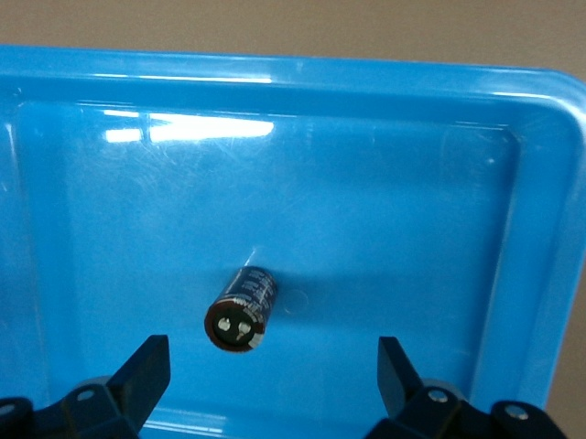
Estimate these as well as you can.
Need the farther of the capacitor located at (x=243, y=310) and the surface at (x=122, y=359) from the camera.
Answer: The surface at (x=122, y=359).
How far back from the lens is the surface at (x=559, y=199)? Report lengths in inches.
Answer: 6.6 in.
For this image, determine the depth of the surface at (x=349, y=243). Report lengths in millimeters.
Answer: 205 mm.
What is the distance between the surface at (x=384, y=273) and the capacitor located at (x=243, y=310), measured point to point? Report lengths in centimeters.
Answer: 8.7 cm.
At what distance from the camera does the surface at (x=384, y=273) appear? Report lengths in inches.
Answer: 8.2 in.
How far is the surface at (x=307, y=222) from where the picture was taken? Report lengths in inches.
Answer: 8.0 in.
